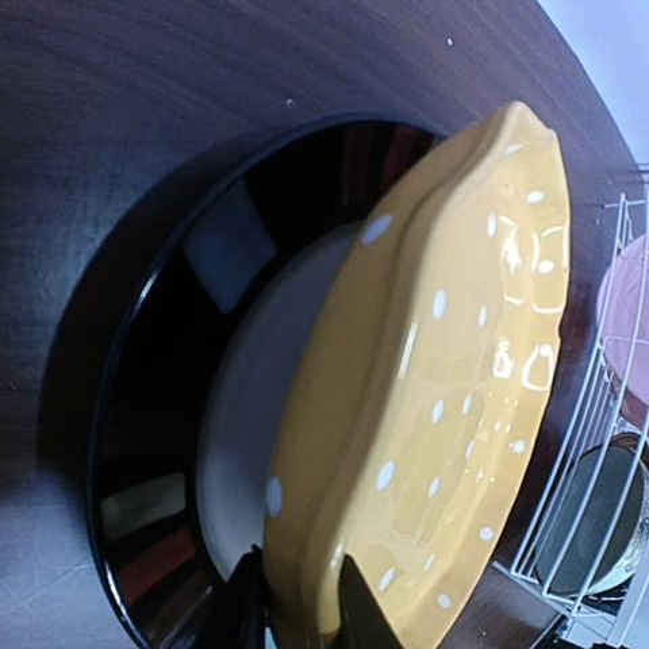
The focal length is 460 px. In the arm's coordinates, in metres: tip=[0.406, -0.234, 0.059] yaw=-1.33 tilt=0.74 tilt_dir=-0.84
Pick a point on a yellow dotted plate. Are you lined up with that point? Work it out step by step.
Yellow dotted plate: at (423, 449)
Where the gripper would land if it went straight down: (217, 514)
Gap right in the image: about 0.060 m
Gap up in the image: about 0.014 m
Image right, in the arm's axes = (cos(yaw), sin(yaw)) = (cos(-1.33), sin(-1.33)) = (0.238, -0.971)
Image up, in the arm's axes = (-sin(yaw), cos(yaw)) = (0.971, 0.238)
Move = gap right * image right + gap up * image up = 0.060 * (0.238, -0.971) + 0.014 * (0.971, 0.238) = (0.028, -0.055) m
Goal = tip + move = (0.406, -0.234) + (0.028, -0.055) = (0.434, -0.289) m
Length of the move = sqrt(0.028^2 + (-0.055)^2) = 0.062 m
Lined up (within 0.02 m)? 0.062 >= 0.02, so no
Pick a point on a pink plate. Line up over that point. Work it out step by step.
Pink plate: at (630, 287)
Where the gripper would land if it went straight down: (217, 514)
Gap right in the image: about 0.358 m
Gap up in the image: about 0.076 m
Image right, in the arm's axes = (cos(yaw), sin(yaw)) = (cos(-1.33), sin(-1.33)) = (0.238, -0.971)
Image up, in the arm's axes = (-sin(yaw), cos(yaw)) = (0.971, 0.238)
Move = gap right * image right + gap up * image up = 0.358 * (0.238, -0.971) + 0.076 * (0.971, 0.238) = (0.159, -0.330) m
Goal = tip + move = (0.406, -0.234) + (0.159, -0.330) = (0.565, -0.564) m
Length of the move = sqrt(0.159^2 + (-0.330)^2) = 0.366 m
Already lined up (within 0.02 m)? 0.366 >= 0.02, so no
